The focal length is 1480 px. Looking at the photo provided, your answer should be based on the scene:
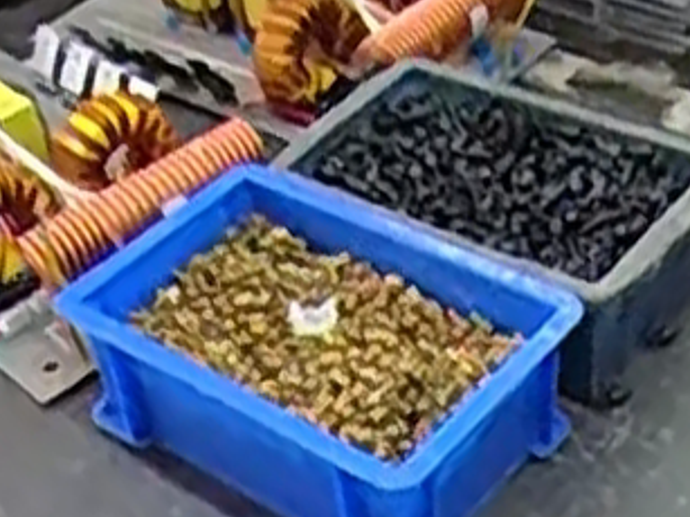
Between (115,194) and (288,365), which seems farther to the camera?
(115,194)

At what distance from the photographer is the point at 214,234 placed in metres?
0.52

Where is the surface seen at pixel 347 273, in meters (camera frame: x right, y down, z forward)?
(0.001, 0.005, 0.506)

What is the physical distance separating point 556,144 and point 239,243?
0.12 meters

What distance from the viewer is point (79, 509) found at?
0.48m

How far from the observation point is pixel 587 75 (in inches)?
26.39

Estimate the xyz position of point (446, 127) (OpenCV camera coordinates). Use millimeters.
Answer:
(39, -50, 567)

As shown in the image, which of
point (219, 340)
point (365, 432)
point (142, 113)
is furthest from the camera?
point (142, 113)

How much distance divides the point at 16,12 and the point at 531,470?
1.332ft

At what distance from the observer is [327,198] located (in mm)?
529

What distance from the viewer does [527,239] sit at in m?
0.52

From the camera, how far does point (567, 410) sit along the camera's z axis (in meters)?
0.49

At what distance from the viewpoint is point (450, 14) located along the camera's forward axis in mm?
635

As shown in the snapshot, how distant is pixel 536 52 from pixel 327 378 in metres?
0.26

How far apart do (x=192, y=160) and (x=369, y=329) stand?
0.341 ft

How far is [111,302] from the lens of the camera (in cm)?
49.1

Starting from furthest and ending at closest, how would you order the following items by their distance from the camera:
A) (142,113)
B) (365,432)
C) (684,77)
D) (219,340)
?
(684,77)
(142,113)
(219,340)
(365,432)

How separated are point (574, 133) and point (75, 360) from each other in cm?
20.2

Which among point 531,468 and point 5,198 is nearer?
point 531,468

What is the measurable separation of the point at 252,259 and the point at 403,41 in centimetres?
14.7

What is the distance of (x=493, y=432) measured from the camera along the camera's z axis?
0.45 metres

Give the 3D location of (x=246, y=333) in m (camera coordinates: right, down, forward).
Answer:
(-0.033, 0.025, 0.496)

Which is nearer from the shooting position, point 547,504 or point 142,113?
point 547,504
